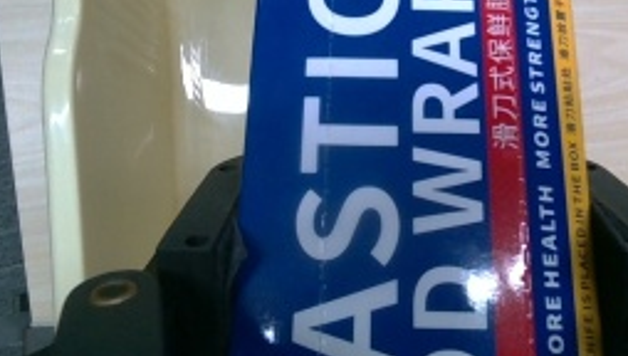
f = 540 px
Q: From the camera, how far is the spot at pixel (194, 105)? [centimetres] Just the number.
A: 33.5
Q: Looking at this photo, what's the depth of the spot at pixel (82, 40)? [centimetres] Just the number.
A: 19.5
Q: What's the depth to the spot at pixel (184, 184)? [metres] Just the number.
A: 0.332
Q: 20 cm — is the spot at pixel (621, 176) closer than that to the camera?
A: No
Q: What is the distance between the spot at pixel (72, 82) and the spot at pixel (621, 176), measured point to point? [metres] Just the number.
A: 0.352
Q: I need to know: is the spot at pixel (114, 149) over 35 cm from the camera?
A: No
